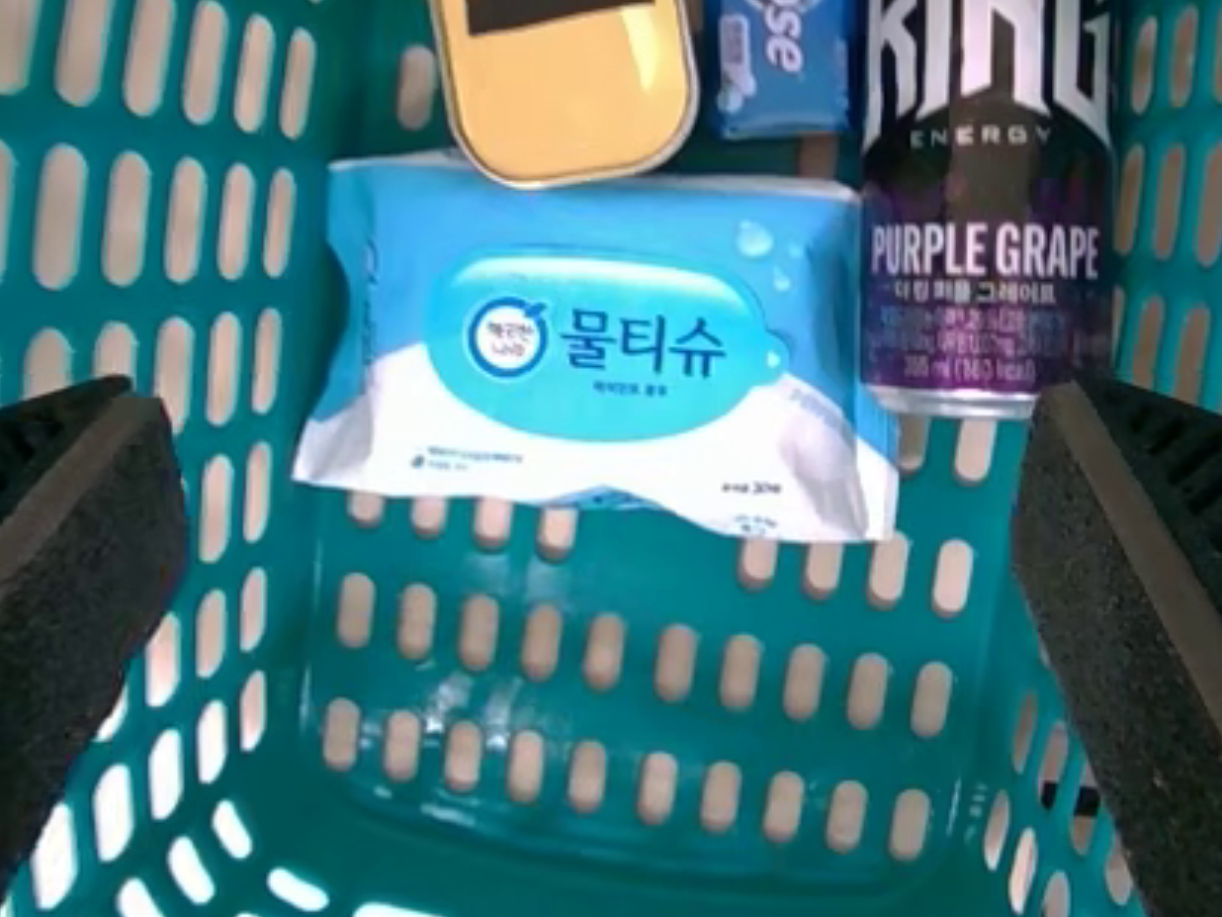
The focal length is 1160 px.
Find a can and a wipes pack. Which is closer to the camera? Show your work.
Can: at (989, 164), depth ≈ 24.5 cm
Wipes pack: at (645, 339), depth ≈ 27.0 cm
Compare the depths: 24.5 < 27.0
Closer to the camera: can
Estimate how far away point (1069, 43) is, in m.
0.244
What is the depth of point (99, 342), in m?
0.225
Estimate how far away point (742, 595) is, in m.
0.318
